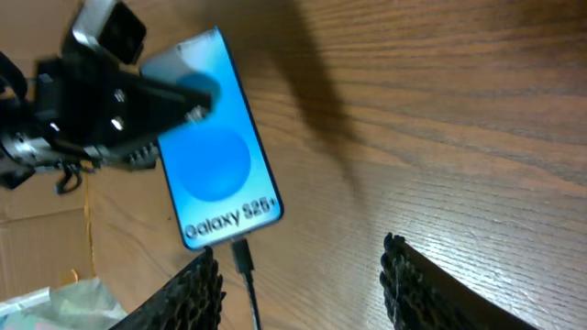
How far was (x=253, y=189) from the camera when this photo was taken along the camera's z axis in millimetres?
207

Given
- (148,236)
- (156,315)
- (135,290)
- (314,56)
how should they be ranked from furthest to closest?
(135,290) → (148,236) → (314,56) → (156,315)

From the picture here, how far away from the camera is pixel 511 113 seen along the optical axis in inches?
6.81

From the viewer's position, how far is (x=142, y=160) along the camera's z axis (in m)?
0.234

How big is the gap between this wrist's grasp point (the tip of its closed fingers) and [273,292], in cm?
25.8

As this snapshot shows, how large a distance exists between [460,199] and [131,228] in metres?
0.613

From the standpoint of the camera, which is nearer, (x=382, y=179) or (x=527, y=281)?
(x=527, y=281)

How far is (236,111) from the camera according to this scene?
0.717ft

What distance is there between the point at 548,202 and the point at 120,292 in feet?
2.676

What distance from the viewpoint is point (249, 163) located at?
21.1 cm

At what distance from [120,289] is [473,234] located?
76.6 centimetres

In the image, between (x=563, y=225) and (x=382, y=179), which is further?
(x=382, y=179)

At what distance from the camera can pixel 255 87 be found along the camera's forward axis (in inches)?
12.59

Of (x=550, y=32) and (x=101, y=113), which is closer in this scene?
(x=550, y=32)

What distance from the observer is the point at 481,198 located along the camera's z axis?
0.187 m

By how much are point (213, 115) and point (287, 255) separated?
16.7 cm

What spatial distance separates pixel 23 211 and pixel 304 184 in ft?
2.663

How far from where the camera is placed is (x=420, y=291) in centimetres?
6.9

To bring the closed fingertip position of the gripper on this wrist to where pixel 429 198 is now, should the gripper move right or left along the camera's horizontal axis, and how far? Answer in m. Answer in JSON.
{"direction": "right", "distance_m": 0.098}

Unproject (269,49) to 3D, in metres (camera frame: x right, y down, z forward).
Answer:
(-0.022, -0.116, 0.301)

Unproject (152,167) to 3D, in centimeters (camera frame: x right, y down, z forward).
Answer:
(-11.6, 0.3, 24.9)

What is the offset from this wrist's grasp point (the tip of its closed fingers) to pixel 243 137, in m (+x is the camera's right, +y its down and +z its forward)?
(-0.034, -0.053, 0.120)

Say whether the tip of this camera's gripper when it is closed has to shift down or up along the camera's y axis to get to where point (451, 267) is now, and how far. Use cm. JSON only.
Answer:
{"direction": "down", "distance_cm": 3.6}

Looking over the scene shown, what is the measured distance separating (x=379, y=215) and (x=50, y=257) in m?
0.914

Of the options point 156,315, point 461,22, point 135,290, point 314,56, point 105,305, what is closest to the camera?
point 156,315

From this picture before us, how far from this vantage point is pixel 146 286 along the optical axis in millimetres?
583

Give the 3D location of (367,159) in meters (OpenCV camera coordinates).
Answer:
(0.061, -0.004, 0.239)
